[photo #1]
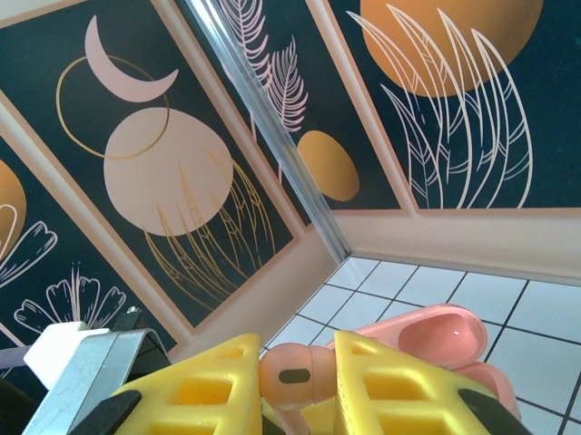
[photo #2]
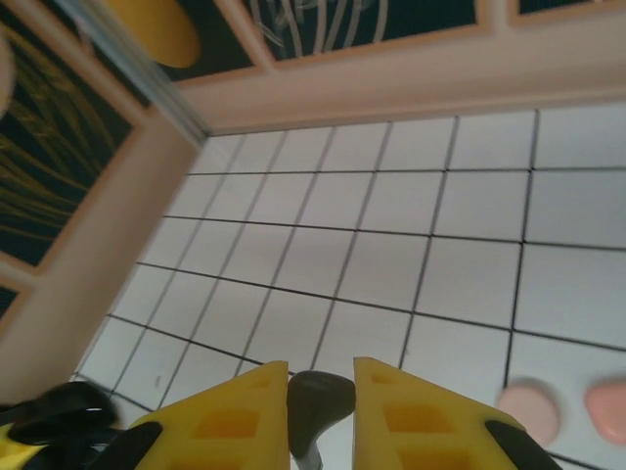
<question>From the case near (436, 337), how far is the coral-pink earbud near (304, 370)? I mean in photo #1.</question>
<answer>about 67 mm</answer>
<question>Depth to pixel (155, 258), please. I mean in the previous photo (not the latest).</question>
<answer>about 699 mm</answer>
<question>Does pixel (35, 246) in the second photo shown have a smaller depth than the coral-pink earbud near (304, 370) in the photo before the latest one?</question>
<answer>no</answer>
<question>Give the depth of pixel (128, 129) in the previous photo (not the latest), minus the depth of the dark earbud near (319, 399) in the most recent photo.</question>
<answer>577 mm</answer>
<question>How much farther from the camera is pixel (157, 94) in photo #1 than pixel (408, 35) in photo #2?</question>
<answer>188 mm</answer>
